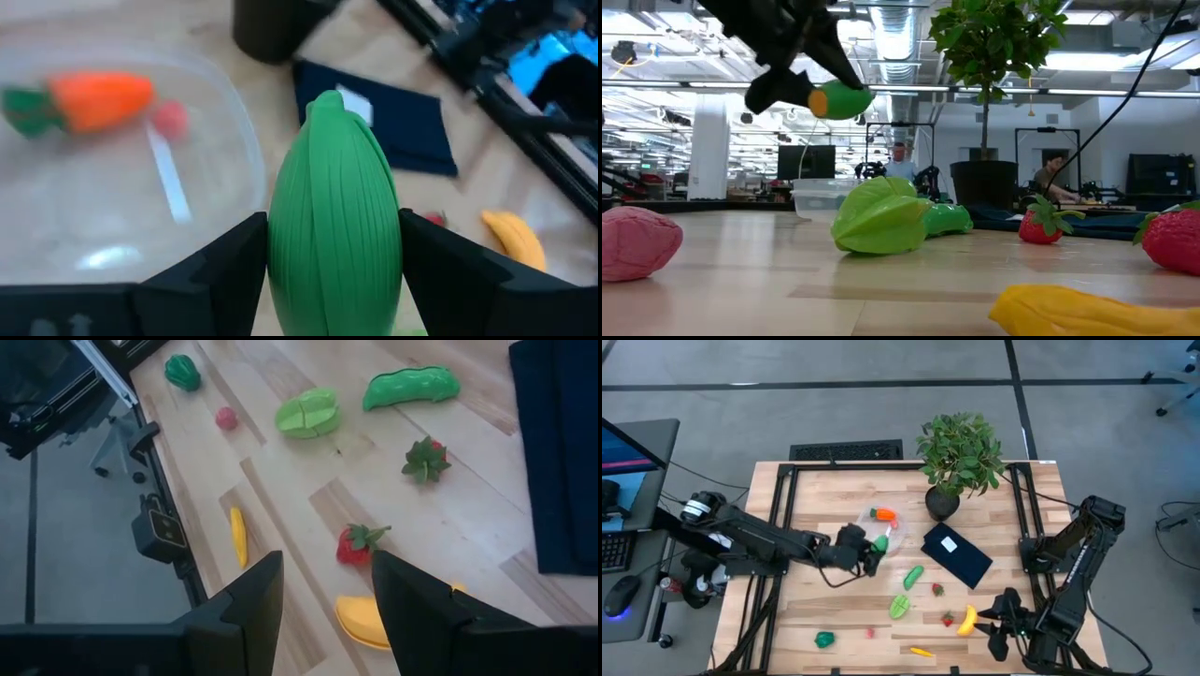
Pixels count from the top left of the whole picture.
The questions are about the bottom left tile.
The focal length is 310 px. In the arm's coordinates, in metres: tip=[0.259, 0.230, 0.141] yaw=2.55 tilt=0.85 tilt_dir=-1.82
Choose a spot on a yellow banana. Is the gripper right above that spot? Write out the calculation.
Yellow banana: pixel (360, 620)
Going straight down, the gripper lands at: (384, 610)
Error right in the image ≈ -0.014 m
Error up in the image ≈ -0.010 m
Image right, in the arm's axes = (cos(yaw), sin(yaw)) = (cos(2.55), sin(2.55)) = (-0.830, 0.558)
Image up, in the arm's axes = (-sin(yaw), cos(yaw)) = (-0.558, -0.830)
Move = error right × image right + error up × image up = -0.014 × (-0.830, 0.558) + (-0.010) × (-0.558, -0.830) = (0.017, 0.000) m
Target = tip + move = (0.259, 0.230) + (0.017, 0.000) = (0.276, 0.230) m
Length of the move = √(0.017² + 0.000²) = 0.017 m
Lined up (within 0.02 m)? 0.017 < 0.02, so yes
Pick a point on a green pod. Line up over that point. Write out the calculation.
Green pod: pixel (411, 387)
Going straight down, the gripper lands at: (384, 610)
Error right in the image ≈ 0.050 m
Error up in the image ≈ 0.207 m
Image right, in the arm's axes = (cos(yaw), sin(yaw)) = (cos(2.55), sin(2.55)) = (-0.830, 0.558)
Image up, in the arm's axes = (-sin(yaw), cos(yaw)) = (-0.558, -0.830)
Move = error right × image right + error up × image up = 0.050 × (-0.830, 0.558) + 0.207 × (-0.558, -0.830) = (-0.157, -0.144) m
Target = tip + move = (0.259, 0.230) + (-0.157, -0.144) = (0.102, 0.086) m
Length of the move = √((-0.157)² + (-0.144)²) = 0.213 m
Lined up before moving (within 0.02 m)? 0.213 ≥ 0.02, so no
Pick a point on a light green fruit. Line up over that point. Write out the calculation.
Light green fruit: pixel (308, 413)
Going straight down, the gripper lands at: (384, 610)
Error right in the image ≈ -0.053 m
Error up in the image ≈ 0.195 m
Image right, in the arm's axes = (cos(yaw), sin(yaw)) = (cos(2.55), sin(2.55)) = (-0.830, 0.558)
Image up, in the arm's axes = (-sin(yaw), cos(yaw)) = (-0.558, -0.830)
Move = error right × image right + error up × image up = -0.053 × (-0.830, 0.558) + 0.195 × (-0.558, -0.830) = (-0.065, -0.191) m
Target = tip + move = (0.259, 0.230) + (-0.065, -0.191) = (0.194, 0.039) m
Length of the move = √((-0.065)² + (-0.191)²) = 0.202 m
Lined up before moving (within 0.02 m)? 0.202 ≥ 0.02, so no
